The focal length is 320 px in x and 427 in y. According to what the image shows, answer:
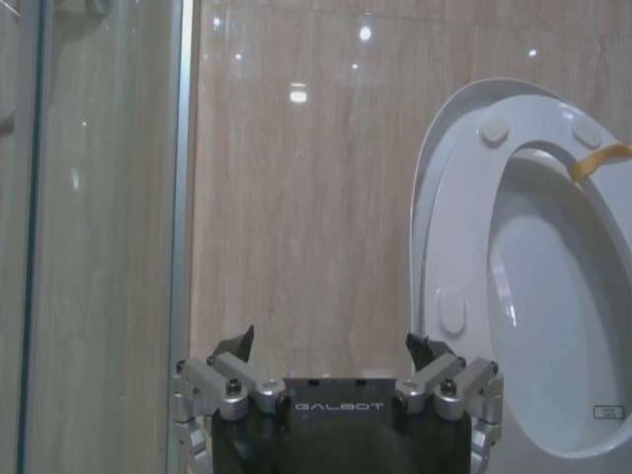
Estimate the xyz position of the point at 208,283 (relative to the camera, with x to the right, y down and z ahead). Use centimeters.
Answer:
(-25.1, 6.5, 73.3)

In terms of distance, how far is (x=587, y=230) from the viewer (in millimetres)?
452

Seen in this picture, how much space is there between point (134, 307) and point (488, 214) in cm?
66.1

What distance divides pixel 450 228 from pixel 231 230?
491mm

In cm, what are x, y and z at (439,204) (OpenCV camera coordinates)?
(16.5, -4.2, 43.7)

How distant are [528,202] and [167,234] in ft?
2.23

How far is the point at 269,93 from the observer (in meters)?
0.77

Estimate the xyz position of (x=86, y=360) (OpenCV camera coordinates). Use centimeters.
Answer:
(-48.4, 17.9, 66.7)

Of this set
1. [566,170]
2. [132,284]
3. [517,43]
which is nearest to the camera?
[566,170]

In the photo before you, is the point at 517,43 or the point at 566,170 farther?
the point at 517,43

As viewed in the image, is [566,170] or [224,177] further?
[224,177]

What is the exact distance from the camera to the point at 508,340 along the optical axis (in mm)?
464

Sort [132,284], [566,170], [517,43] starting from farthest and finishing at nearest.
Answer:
[517,43] > [132,284] > [566,170]

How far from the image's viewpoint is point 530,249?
0.48 m

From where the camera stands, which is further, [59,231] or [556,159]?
[59,231]

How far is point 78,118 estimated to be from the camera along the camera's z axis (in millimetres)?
706

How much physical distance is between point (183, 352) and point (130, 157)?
0.34 meters

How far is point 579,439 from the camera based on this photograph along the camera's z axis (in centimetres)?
44.6

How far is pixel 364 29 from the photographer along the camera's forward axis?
78.0cm

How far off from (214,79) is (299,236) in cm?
35.2

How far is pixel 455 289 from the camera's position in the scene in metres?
0.40

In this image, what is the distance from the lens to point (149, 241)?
67.6 cm

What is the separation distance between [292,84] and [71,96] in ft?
1.61
